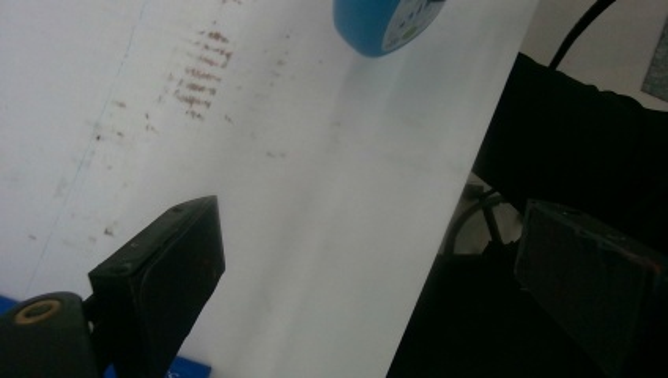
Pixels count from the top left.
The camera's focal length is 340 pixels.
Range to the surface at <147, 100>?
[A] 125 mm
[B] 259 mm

B

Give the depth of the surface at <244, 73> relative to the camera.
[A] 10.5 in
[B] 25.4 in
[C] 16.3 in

A

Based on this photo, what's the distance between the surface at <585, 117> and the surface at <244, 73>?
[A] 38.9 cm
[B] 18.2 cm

A

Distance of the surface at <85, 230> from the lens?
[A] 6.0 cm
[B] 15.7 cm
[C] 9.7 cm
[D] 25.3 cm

D

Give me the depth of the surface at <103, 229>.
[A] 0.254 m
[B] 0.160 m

A

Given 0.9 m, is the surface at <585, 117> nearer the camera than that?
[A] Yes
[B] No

A

